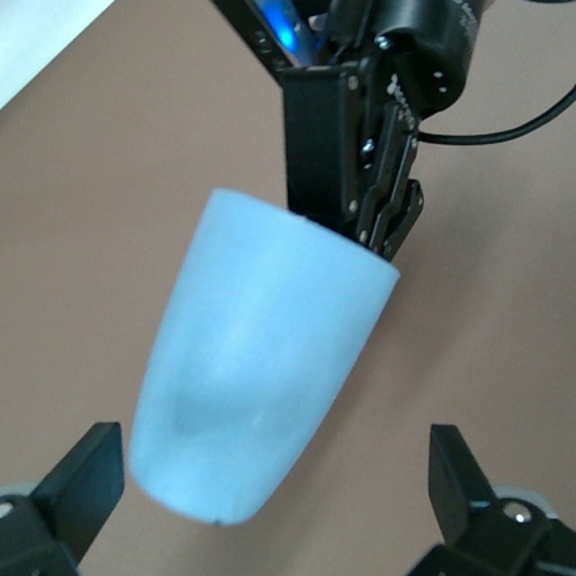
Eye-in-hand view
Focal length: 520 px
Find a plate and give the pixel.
plate not found

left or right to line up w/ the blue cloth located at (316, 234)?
blue cloth not found

